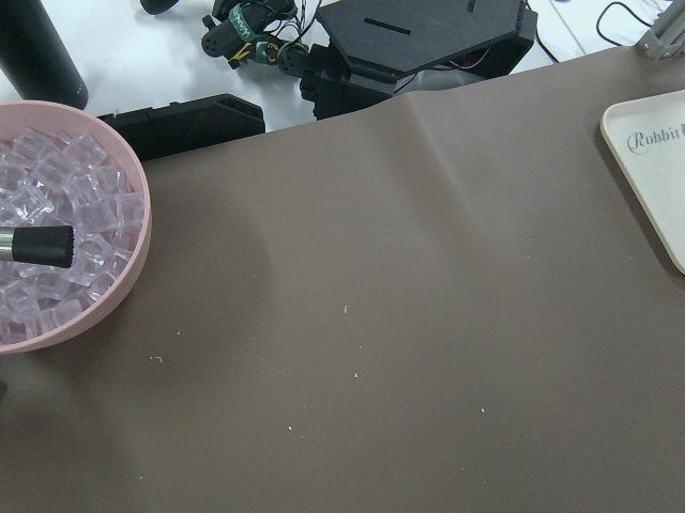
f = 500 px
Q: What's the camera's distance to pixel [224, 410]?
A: 408 millimeters or so.
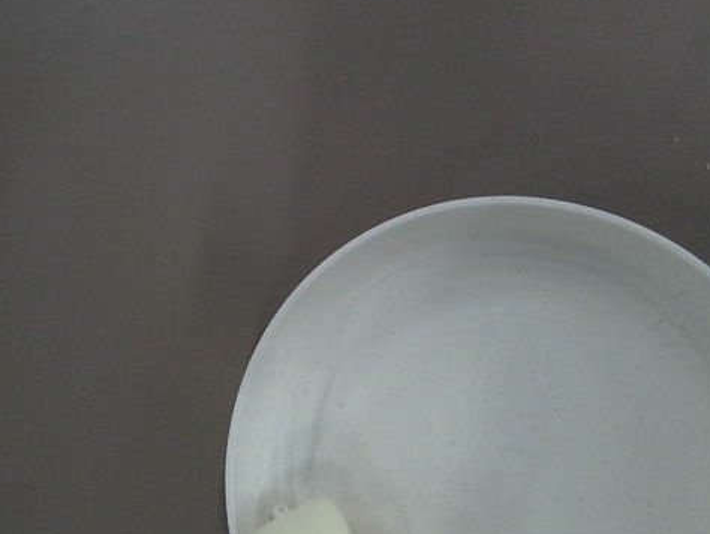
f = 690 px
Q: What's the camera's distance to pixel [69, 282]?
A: 324 millimeters or so.
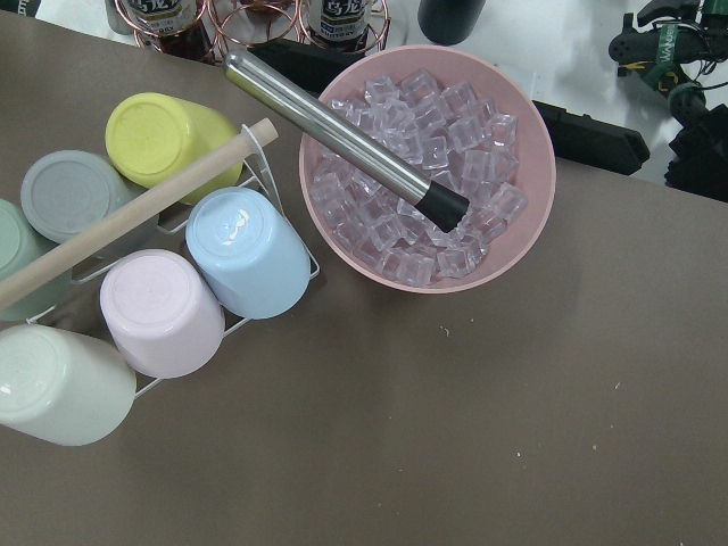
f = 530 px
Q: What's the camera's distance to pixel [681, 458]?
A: 479 millimeters or so.
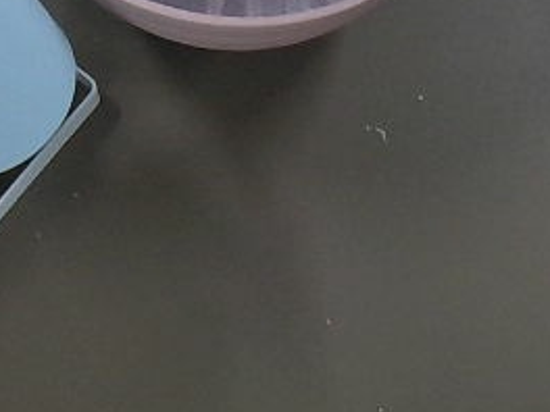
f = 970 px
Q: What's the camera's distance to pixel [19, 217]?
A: 423 millimeters or so.
